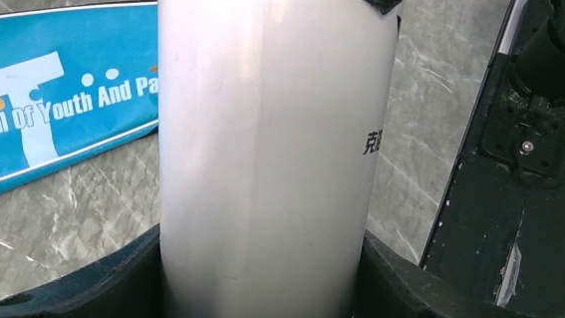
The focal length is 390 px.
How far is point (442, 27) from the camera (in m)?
0.406
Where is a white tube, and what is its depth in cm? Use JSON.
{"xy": [277, 58], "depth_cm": 8.1}
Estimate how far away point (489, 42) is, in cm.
39.7
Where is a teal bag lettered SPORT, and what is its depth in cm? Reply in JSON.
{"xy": [62, 83], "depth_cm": 36.4}
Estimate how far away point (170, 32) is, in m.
0.091
